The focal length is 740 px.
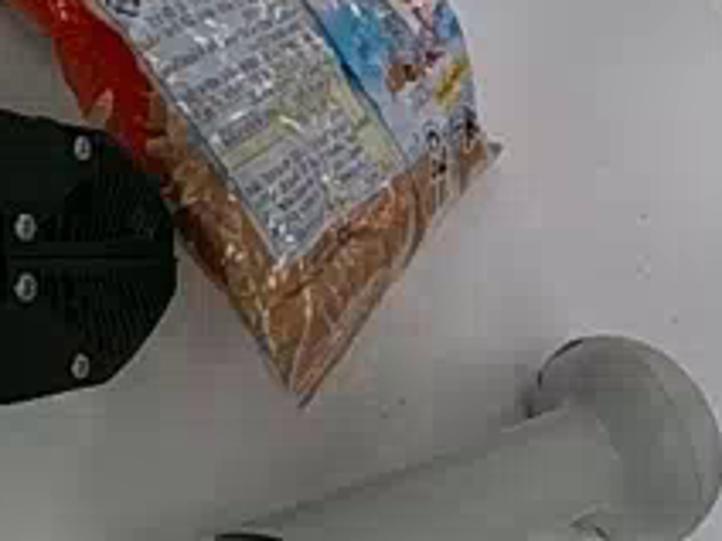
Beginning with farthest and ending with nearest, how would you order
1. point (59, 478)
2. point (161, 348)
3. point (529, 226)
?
point (529, 226), point (161, 348), point (59, 478)

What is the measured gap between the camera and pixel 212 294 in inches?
9.50

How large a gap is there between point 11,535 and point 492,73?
0.280 metres

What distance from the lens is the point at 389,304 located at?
27.4 cm

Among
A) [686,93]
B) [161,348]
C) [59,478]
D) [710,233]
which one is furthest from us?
[686,93]

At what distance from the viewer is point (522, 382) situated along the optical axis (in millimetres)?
288

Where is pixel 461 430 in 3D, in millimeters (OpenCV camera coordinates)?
(36, 57, 266)

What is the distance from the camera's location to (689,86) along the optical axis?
0.451m

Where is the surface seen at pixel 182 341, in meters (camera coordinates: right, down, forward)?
(-0.054, 0.022, 0.230)

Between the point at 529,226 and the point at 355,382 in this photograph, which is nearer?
the point at 355,382

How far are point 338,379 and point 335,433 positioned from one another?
0.061 feet

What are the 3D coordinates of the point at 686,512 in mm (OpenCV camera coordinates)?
(93, 69, 208)

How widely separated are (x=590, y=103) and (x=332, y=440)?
24.7 cm

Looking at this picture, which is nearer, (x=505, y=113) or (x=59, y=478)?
(x=59, y=478)

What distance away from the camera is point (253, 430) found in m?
0.230

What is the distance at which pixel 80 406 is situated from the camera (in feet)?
0.687

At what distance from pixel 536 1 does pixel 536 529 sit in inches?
12.09

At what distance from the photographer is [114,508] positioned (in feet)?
0.665

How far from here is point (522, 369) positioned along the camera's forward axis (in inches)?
11.45

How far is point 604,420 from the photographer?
0.212 metres

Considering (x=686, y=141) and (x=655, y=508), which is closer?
(x=655, y=508)

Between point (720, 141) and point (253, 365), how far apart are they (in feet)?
1.127

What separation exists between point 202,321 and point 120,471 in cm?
5.1
